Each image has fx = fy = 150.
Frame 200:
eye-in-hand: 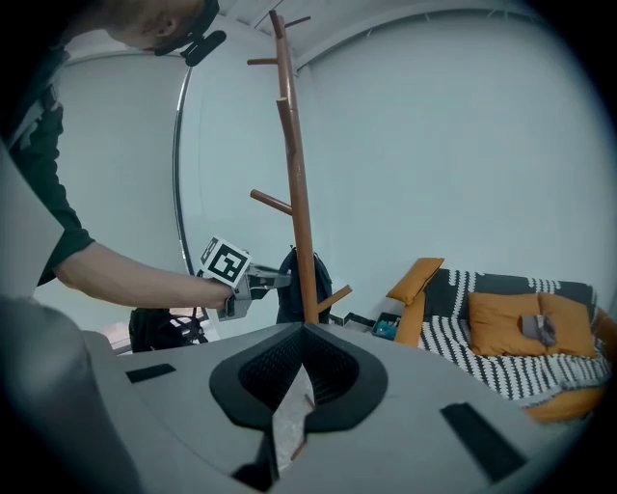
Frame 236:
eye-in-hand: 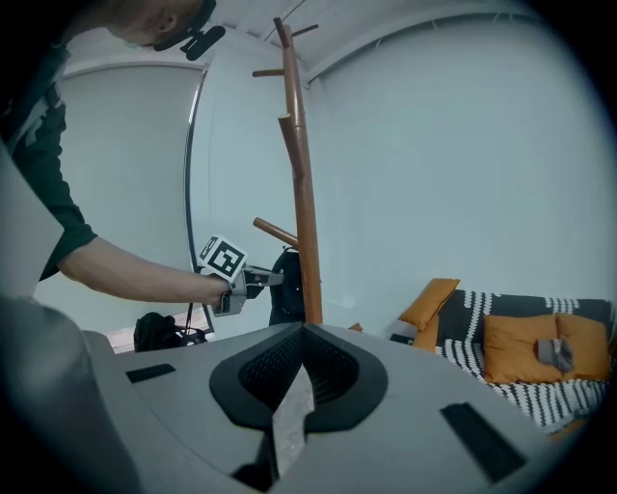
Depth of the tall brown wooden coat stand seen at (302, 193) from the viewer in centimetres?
about 22.3 centimeters
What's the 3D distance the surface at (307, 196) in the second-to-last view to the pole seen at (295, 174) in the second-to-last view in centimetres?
about 4.6 centimeters
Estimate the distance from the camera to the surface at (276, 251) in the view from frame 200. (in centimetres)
about 99.5 centimeters
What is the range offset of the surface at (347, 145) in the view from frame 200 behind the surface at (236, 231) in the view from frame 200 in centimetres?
about 16.2 centimeters
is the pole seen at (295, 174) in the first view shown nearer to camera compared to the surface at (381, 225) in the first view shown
yes
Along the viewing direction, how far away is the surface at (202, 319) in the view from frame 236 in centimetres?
about 87.5 centimeters
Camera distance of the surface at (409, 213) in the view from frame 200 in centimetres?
about 81.5 centimeters
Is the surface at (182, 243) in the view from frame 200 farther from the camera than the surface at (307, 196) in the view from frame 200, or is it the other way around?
the surface at (182, 243) in the view from frame 200
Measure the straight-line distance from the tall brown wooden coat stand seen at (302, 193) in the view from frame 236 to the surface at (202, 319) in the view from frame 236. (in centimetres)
about 117.2 centimeters
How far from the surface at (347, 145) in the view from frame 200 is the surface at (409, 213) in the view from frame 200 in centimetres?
about 67.0 centimeters
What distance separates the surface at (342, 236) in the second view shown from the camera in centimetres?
about 114.4 centimeters
